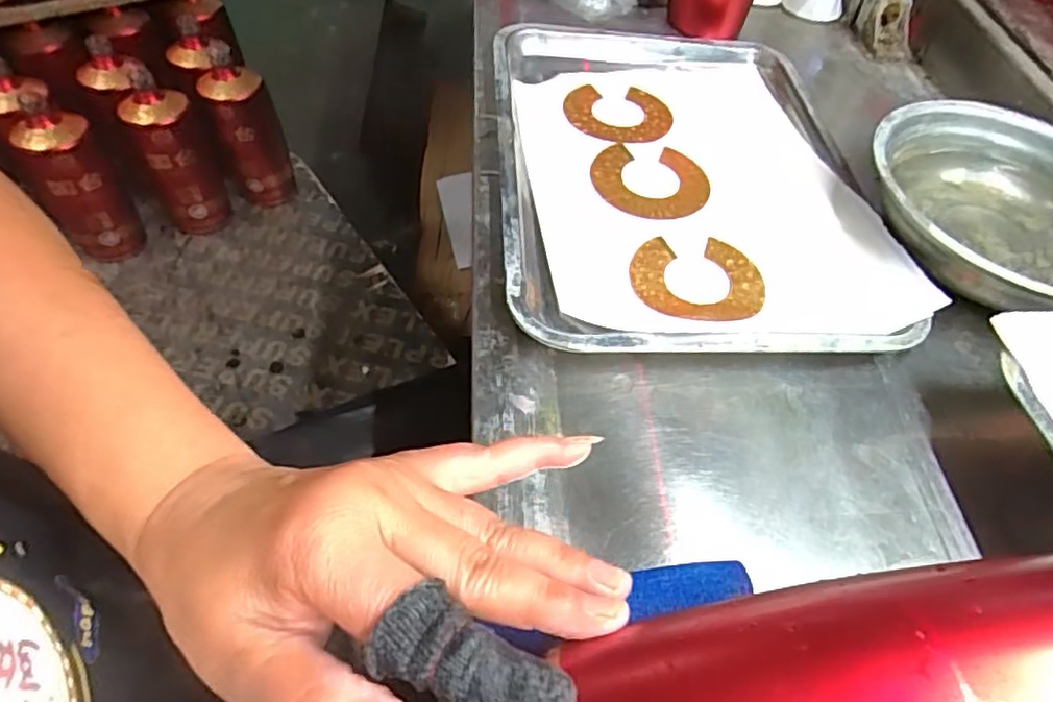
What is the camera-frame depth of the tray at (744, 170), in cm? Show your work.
Edge pixels: (504, 296), (946, 296)
Actual size across the view ≈ 31.4 cm
Size in pixels = 946 − 504 = 442 px
Focal length ≈ 670 px
Depth = focal length × actual size / size in pixels = 670 × 31.4 / 442 = 47.6 cm
